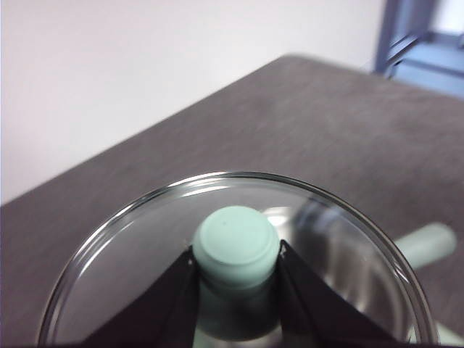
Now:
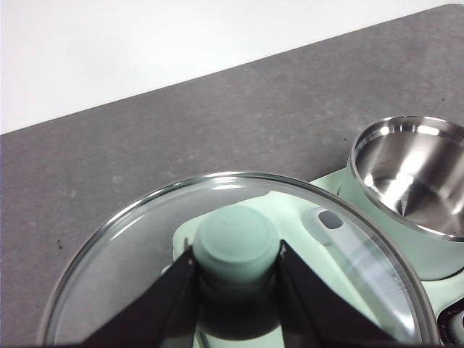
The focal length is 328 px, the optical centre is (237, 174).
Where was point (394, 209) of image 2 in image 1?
hidden
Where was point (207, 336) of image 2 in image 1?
moved
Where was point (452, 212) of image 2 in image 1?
hidden
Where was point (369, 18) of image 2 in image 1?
[213, 84]
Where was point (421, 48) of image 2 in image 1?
[269, 104]
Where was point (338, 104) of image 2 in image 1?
hidden
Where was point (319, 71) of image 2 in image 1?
[173, 151]
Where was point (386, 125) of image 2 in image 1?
hidden
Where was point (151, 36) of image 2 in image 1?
out of view
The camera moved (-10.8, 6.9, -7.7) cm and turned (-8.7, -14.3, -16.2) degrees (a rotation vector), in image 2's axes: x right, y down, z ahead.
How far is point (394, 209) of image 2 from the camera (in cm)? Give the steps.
Same point in image 1: hidden, so can't triangulate
Depth by eye: about 40.8 cm
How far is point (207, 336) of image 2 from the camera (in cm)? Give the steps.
Same point in image 1: it moved, so can't triangulate
Depth by eye: about 10.9 cm
